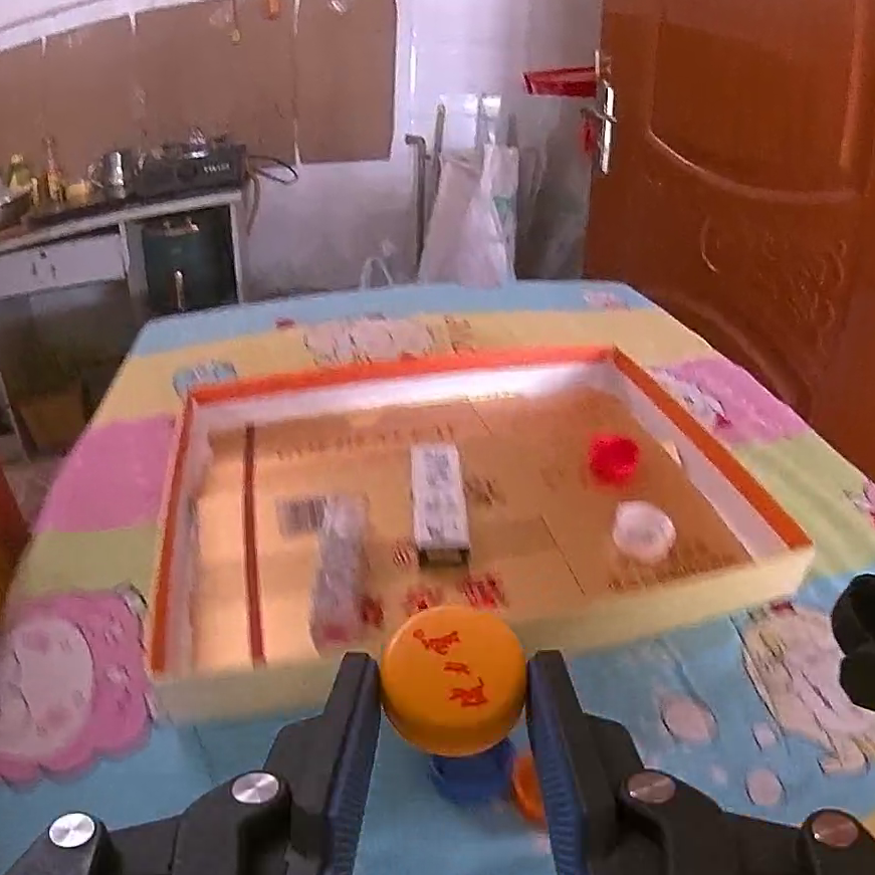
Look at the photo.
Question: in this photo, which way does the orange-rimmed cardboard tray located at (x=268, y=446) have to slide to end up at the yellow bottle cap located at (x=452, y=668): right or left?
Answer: Right.

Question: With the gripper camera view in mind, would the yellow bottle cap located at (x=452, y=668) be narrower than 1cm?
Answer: No.

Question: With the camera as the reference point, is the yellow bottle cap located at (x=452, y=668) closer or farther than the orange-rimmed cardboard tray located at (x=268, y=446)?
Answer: Closer.

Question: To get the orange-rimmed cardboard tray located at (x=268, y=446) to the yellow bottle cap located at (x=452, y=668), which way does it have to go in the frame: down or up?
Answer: Down.

